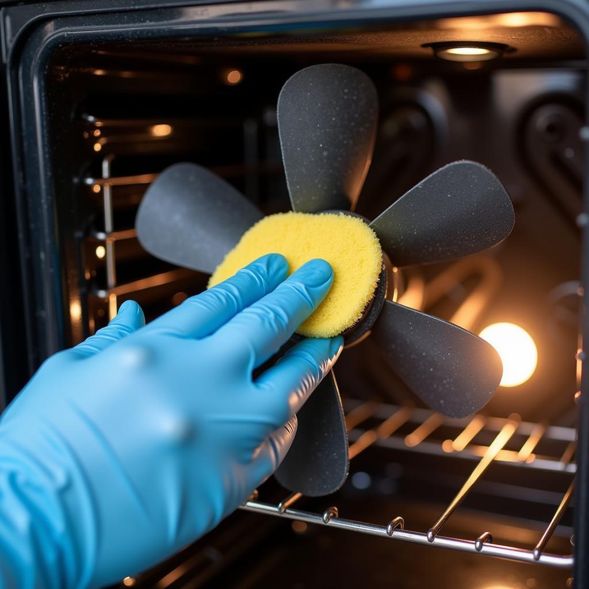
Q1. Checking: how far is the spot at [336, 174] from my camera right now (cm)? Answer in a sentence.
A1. From the viewpoint of this photo, the spot at [336, 174] is 63 cm away.

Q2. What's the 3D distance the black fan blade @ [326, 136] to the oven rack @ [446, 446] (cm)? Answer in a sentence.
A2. The black fan blade @ [326, 136] and the oven rack @ [446, 446] sit about 32 cm from each other.

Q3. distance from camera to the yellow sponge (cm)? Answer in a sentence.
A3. The yellow sponge sits 62 cm from the camera.

